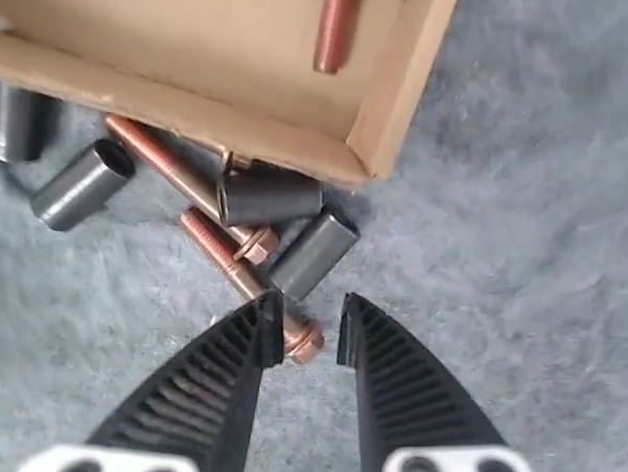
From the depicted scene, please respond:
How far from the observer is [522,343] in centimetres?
19.7

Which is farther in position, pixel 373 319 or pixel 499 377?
pixel 499 377

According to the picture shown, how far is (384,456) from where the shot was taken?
0.257ft

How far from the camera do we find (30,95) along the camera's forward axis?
171 millimetres

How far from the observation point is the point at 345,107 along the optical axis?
0.555 feet

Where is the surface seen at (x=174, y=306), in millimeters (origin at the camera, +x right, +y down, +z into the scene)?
(-57, 29, 198)

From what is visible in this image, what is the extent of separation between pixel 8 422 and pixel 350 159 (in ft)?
0.65

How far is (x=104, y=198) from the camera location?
6.90 inches

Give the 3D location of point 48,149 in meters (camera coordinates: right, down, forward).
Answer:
(-0.098, -0.032, 0.180)

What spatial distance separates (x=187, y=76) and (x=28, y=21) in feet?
0.18

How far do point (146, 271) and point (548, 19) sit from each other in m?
0.17

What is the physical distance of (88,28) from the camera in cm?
16.4

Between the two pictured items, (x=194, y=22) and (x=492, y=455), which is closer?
(x=492, y=455)

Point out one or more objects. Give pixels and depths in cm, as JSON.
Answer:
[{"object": "sleeve", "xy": [313, 254], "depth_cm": 17.2}, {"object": "long bolt", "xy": [171, 167], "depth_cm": 17.3}]

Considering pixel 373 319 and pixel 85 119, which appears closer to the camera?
pixel 373 319

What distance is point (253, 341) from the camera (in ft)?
0.36

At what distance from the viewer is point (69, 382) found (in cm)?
21.1

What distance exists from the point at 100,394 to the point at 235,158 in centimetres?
12.6
